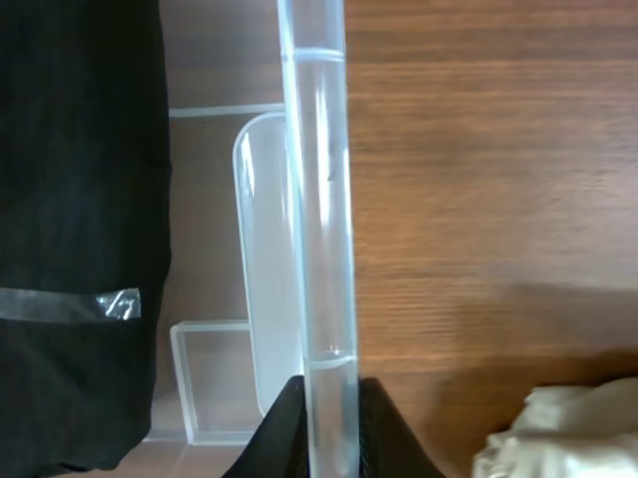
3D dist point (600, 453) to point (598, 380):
6.6 centimetres.
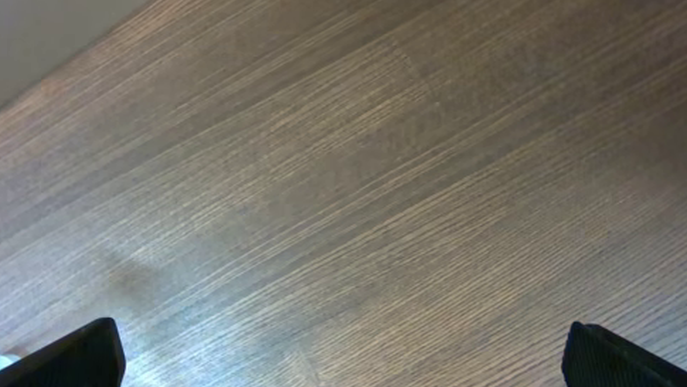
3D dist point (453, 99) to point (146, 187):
23.8 centimetres.
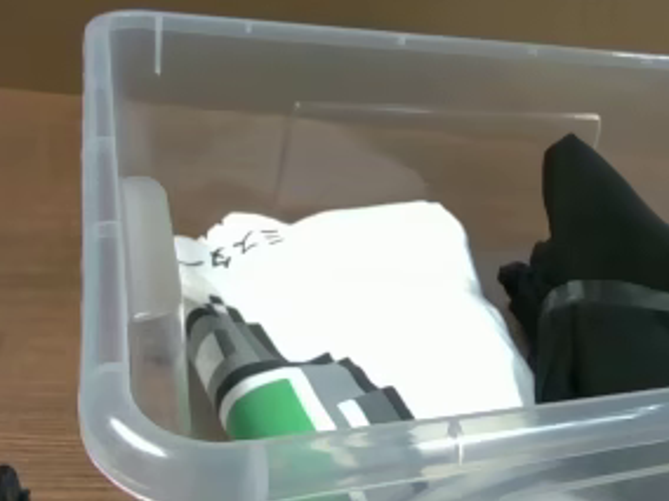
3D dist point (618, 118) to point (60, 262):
31.3 centimetres.
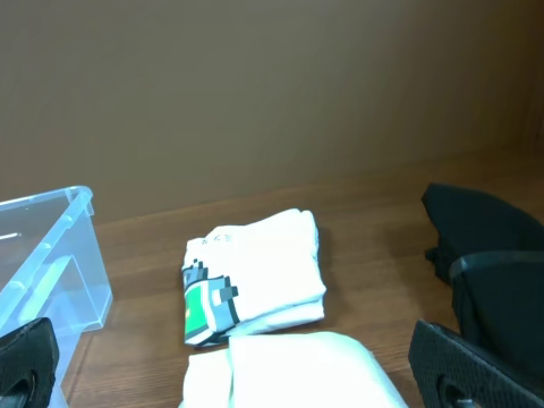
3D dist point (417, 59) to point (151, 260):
48.7 centimetres.
